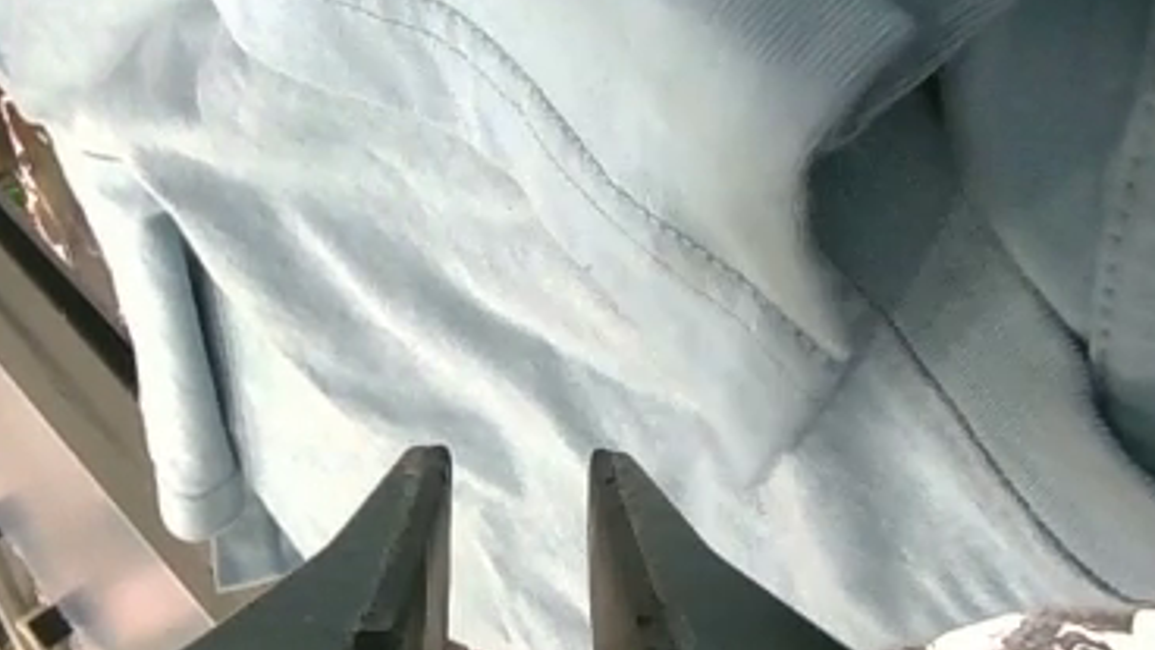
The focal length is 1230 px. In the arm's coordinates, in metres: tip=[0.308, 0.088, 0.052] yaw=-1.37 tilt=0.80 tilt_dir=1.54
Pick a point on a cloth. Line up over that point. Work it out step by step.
Cloth: pixel (808, 26)
Going straight down, the gripper lands at: (710, 331)
Gap right in the image ≈ 0.023 m
Gap up in the image ≈ 0.064 m
Image right, in the arm's axes = (cos(yaw), sin(yaw)) = (cos(-1.37), sin(-1.37)) = (0.199, -0.980)
Image up, in the arm's axes = (-sin(yaw), cos(yaw)) = (0.980, 0.199)
Move = gap right × image right + gap up × image up = 0.023 × (0.199, -0.980) + 0.064 × (0.980, 0.199) = (0.067, -0.010) m
Target = tip + move = (0.308, 0.088) + (0.067, -0.010) = (0.375, 0.078) m
Length of the move = √(0.067² + (-0.010)²) = 0.068 m
Lined up already (within 0.02 m)? 0.068 ≥ 0.02, so no
